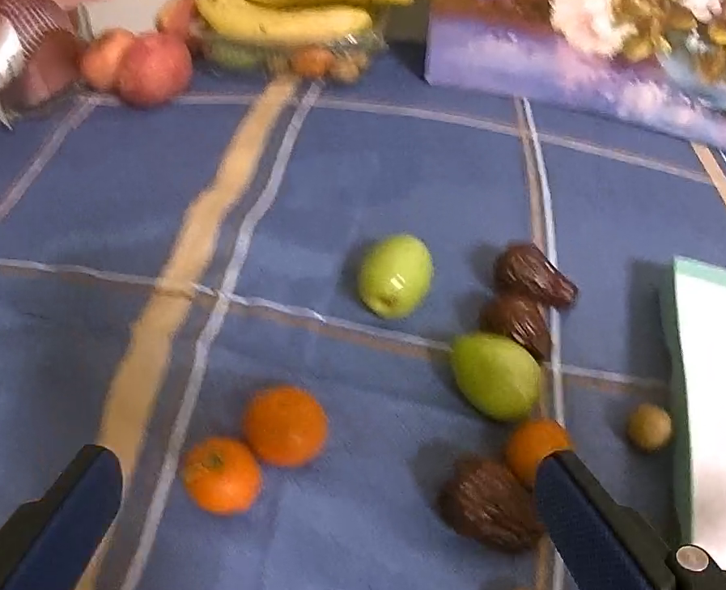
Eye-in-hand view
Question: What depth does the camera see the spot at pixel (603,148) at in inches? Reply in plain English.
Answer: Its depth is about 15.6 in.

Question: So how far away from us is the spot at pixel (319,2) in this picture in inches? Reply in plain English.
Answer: 16.3 in or so.

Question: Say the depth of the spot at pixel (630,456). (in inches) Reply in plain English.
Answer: Depth: 9.3 in.

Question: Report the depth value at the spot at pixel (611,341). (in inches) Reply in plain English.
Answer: The depth is 11.1 in.

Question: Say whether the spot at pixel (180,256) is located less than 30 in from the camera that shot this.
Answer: Yep

